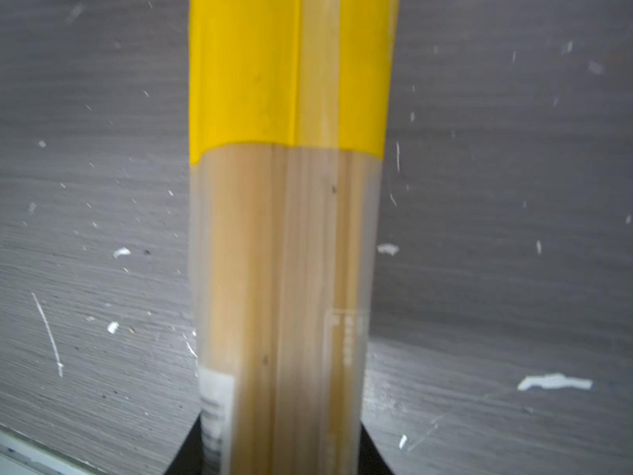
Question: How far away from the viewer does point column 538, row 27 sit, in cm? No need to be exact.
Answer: 18 cm

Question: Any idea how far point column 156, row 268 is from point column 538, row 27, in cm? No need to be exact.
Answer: 29 cm

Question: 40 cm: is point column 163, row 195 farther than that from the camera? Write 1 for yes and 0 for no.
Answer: 0

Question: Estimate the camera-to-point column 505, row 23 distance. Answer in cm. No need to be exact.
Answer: 18 cm

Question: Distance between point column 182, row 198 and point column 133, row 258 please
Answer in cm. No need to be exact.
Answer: 6 cm

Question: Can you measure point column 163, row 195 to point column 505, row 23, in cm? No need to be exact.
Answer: 25 cm

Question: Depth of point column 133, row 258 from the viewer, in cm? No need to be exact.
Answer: 20 cm

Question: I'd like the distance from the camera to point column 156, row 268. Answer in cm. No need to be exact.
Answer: 20 cm

